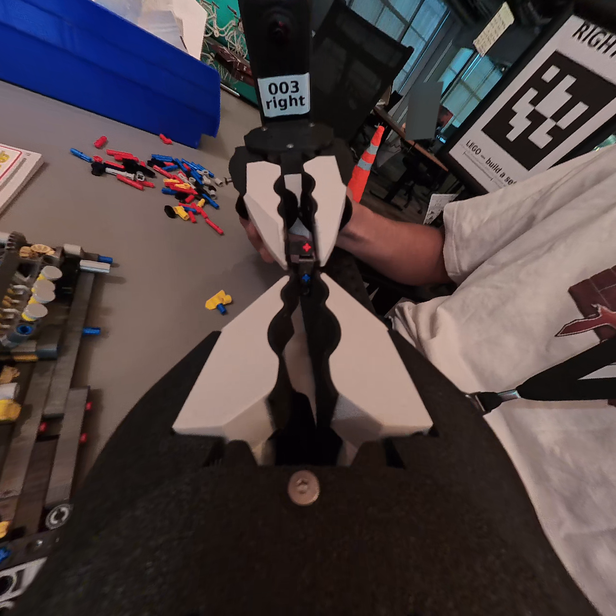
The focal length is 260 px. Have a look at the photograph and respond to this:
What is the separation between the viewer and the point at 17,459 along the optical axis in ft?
0.372

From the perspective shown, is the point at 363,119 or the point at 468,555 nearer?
the point at 468,555

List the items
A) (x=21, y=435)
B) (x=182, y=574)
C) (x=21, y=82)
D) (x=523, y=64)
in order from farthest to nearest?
1. (x=523, y=64)
2. (x=21, y=82)
3. (x=21, y=435)
4. (x=182, y=574)

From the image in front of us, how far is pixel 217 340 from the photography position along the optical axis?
91mm

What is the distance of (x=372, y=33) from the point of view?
38.10 inches

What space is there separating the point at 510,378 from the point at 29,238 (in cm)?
41.9

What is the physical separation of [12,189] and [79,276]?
0.329 feet

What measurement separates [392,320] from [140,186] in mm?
364

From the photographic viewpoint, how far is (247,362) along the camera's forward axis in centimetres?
8.2

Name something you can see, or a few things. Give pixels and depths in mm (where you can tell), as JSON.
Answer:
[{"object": "grey desk", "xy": [150, 266], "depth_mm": 218}, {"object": "half-built lego chassis", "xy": [36, 333]}]

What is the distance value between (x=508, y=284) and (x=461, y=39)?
749.6 centimetres

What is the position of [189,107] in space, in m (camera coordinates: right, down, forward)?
(-0.151, -0.256, 0.330)

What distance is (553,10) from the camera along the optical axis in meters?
3.699

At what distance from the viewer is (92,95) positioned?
0.967ft

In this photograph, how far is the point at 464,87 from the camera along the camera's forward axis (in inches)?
190.97

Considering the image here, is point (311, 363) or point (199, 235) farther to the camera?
point (199, 235)

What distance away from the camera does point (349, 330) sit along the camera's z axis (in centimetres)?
9.6

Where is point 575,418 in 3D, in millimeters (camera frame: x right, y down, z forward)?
(216, 89, 208)
